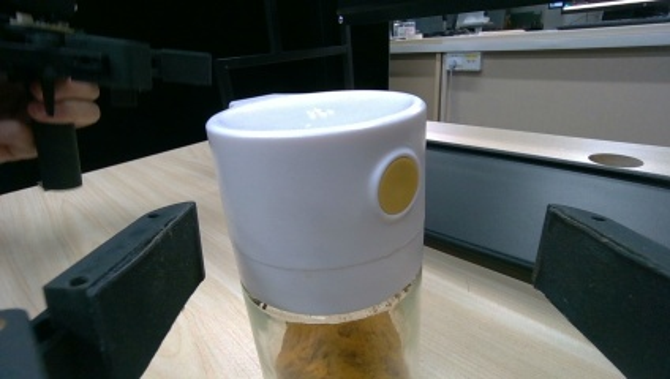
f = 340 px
Looking at this photo, what's the depth of the spot at <152, 163>? Roughly is fine. Reply in plain English.
Answer: Maybe 53 centimeters.
please estimate depth for the spot at <274, 297>
Roughly is fine. Reply in plain English.
Answer: 9 centimeters from the camera.
Is there a spice jar in view? True or false?
Answer: true
